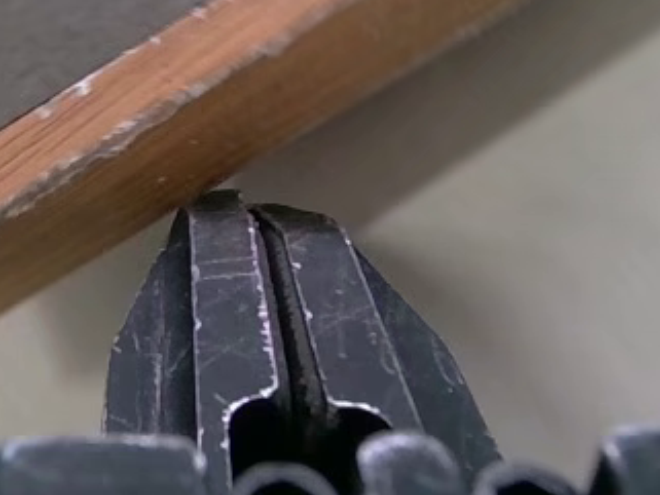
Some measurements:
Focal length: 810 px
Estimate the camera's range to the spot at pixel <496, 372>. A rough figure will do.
10 centimetres

